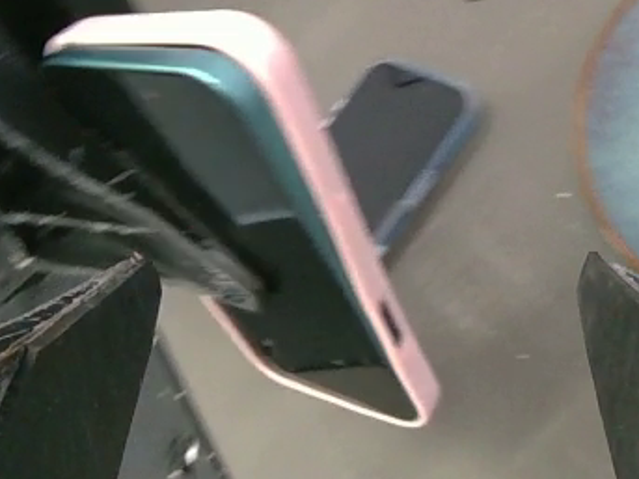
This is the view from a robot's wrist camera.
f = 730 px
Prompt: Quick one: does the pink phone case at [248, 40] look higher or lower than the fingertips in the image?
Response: higher

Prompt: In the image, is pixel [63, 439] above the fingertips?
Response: no

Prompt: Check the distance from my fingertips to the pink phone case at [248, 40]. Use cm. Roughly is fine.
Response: 6

